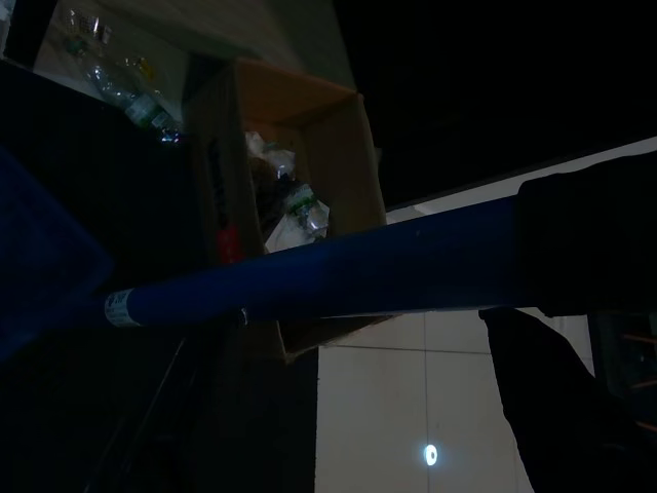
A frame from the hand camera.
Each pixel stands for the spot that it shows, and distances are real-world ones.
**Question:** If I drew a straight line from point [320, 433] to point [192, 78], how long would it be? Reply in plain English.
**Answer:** They're about 64.3 centimetres apart.

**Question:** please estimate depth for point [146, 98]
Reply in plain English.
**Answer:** Depth: 54.4 centimetres.

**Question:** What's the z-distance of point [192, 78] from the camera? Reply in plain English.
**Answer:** Roughly 64.4 centimetres from the viewpoint.

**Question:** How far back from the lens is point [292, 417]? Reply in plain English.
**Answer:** Estimated at 69.6 centimetres.

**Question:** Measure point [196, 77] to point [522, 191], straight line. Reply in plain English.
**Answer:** Approximately 66.4 centimetres.

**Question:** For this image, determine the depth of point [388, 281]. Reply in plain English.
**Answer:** The camera is 10.0 centimetres from point [388, 281].

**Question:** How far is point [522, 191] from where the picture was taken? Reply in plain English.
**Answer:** The camera is 8.1 centimetres from point [522, 191].

